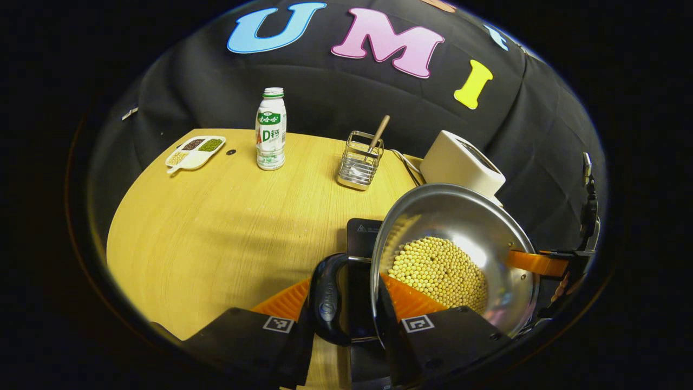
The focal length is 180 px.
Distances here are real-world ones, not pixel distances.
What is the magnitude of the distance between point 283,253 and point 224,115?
601mm

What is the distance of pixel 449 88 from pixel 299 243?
2.524 ft

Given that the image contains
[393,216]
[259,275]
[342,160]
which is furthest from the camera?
[342,160]

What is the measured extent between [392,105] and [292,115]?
356mm

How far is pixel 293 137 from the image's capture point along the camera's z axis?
0.495 meters

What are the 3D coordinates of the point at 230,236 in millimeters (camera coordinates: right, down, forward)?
(-186, 70, 229)

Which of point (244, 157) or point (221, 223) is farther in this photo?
point (244, 157)

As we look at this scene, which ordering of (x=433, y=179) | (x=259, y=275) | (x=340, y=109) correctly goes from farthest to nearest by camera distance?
(x=340, y=109), (x=433, y=179), (x=259, y=275)

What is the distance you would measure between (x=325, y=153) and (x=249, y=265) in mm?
371

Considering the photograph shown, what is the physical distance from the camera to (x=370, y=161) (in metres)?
0.360

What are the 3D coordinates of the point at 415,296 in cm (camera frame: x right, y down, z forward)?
(5.1, 8.1, 10.0)

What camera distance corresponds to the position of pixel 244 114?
47.7 cm

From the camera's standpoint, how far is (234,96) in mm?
414

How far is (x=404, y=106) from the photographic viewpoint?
525 millimetres

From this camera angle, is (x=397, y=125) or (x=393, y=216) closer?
(x=393, y=216)

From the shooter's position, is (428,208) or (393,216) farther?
(428,208)

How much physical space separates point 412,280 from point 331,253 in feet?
0.425

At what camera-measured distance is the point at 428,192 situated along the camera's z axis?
205mm

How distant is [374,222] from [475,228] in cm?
18.1

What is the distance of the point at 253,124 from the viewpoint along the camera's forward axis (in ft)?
1.698

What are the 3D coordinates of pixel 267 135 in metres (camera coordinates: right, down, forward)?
(-0.153, -0.138, 0.294)

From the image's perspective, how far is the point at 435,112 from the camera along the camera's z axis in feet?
1.773

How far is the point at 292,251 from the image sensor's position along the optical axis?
0.244 metres
